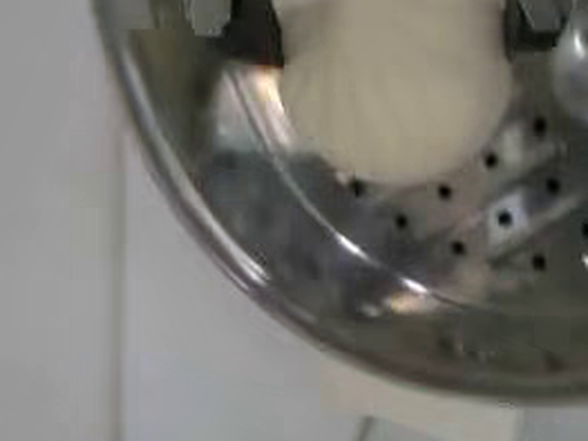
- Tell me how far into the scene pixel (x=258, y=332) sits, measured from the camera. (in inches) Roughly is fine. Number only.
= 21
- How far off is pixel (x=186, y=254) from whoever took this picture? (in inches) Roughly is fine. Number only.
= 21
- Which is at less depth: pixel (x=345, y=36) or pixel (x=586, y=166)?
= pixel (x=345, y=36)
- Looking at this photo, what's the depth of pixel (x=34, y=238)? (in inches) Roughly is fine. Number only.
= 20
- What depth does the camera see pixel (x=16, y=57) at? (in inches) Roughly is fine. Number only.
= 19
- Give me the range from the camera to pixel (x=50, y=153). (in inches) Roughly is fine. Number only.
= 20
